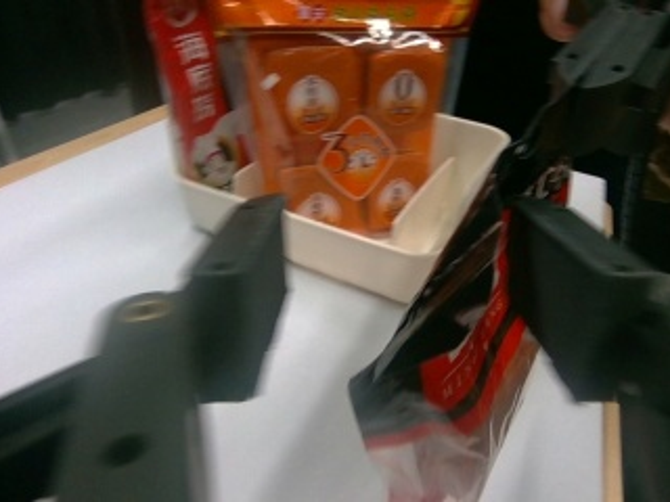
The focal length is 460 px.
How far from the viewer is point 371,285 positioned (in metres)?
0.314

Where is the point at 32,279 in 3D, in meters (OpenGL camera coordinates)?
(-0.210, -0.020, -0.330)

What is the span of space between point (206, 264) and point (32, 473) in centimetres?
3.8

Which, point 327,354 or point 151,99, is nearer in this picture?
point 327,354

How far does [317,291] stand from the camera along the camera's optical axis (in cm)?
32.6

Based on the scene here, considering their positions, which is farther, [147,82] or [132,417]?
[147,82]

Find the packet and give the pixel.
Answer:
(459,346)

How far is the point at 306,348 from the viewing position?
28.4 cm

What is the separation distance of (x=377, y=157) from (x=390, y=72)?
0.197 feet

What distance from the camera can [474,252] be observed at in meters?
0.100

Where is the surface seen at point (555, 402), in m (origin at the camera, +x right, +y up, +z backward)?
(0.128, -0.088, -0.253)

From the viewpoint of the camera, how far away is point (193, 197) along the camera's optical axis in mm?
350

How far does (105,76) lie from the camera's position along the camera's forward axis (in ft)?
8.047

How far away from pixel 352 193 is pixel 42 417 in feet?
0.932

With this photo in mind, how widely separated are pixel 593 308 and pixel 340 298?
0.251 metres

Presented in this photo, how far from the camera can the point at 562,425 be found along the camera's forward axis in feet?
0.791

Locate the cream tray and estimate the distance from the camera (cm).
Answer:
(386,260), 28.8 cm

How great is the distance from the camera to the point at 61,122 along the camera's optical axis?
2.218 metres

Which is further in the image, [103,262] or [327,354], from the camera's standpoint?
[103,262]
